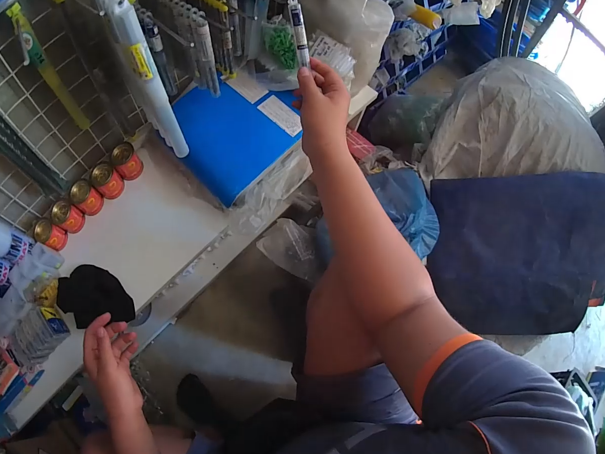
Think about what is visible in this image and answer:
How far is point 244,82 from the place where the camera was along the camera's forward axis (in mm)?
592

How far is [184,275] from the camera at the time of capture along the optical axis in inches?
31.92

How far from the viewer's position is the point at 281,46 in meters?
0.537

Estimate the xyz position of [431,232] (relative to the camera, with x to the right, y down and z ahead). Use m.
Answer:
(0.309, 0.014, 0.698)

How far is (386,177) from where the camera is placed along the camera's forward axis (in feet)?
2.464

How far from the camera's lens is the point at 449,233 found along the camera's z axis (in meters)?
0.730

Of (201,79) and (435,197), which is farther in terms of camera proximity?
(435,197)

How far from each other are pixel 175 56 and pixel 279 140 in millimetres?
265

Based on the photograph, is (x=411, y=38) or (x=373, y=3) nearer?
(x=373, y=3)

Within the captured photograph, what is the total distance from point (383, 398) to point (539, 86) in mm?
865

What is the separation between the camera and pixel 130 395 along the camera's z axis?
33.0cm

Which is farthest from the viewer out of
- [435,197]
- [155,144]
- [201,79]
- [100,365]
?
[435,197]

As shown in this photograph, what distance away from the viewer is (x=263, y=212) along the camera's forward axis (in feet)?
1.950

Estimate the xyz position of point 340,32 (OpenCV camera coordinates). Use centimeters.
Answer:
(8.1, -38.8, 53.2)

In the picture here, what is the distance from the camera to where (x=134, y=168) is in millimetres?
557

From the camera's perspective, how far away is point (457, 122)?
2.502 feet

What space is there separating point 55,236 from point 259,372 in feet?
2.027

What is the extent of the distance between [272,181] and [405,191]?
1.059ft

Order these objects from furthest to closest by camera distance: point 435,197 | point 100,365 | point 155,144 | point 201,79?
point 435,197 > point 155,144 > point 201,79 > point 100,365

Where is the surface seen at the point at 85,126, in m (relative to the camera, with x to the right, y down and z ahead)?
(-0.362, -0.166, 0.407)

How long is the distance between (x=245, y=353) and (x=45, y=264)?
0.567 metres

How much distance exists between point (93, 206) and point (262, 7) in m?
0.513
